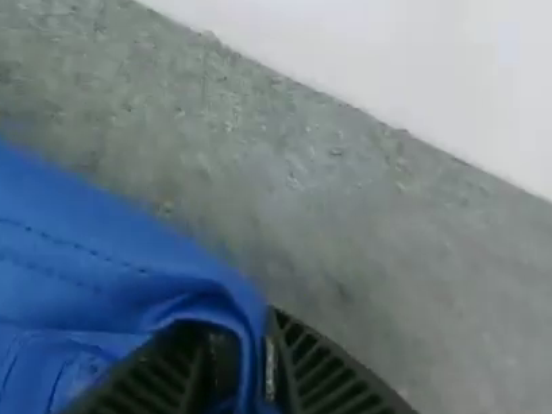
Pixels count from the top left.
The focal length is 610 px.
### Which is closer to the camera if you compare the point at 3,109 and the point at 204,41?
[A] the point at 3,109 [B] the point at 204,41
A

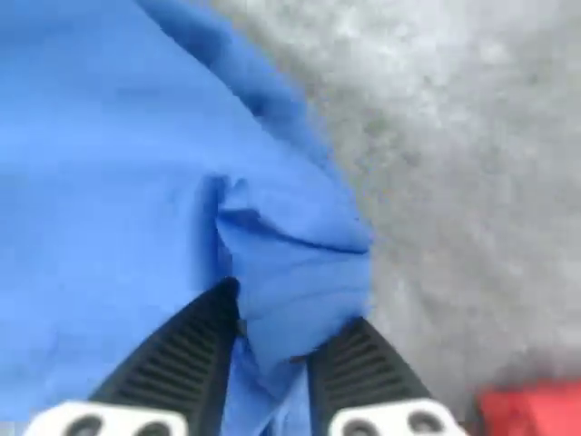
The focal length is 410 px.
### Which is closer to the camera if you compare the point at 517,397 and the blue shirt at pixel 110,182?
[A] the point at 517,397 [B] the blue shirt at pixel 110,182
B

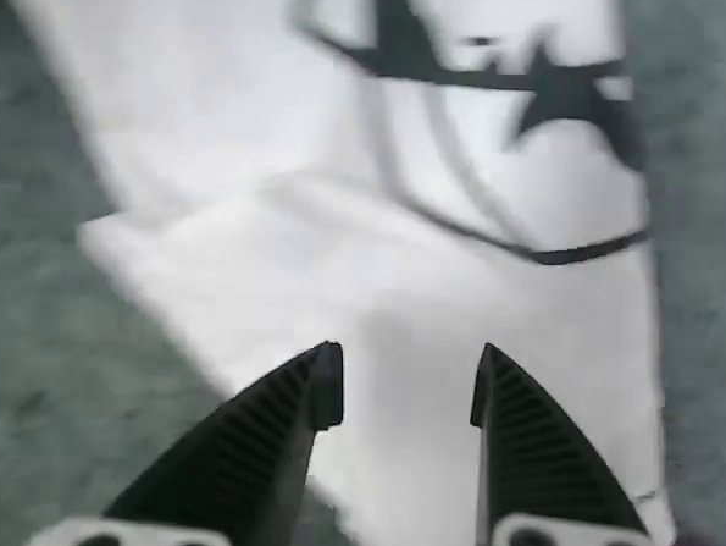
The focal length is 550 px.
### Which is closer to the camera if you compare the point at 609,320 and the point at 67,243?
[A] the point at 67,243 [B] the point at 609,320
A

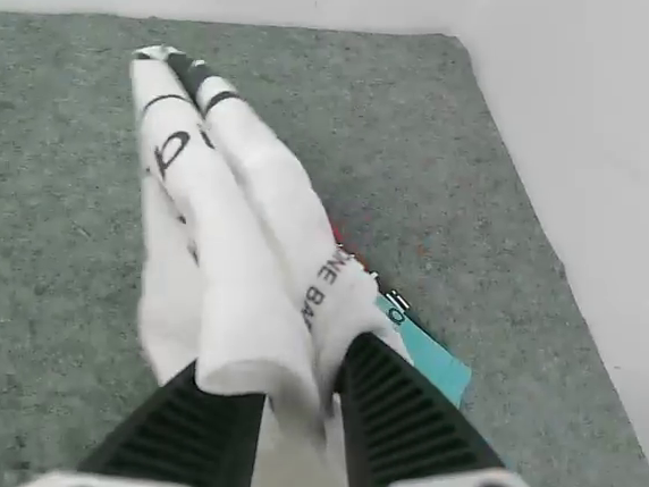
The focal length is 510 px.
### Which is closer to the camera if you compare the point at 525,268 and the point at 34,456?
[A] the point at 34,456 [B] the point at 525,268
A

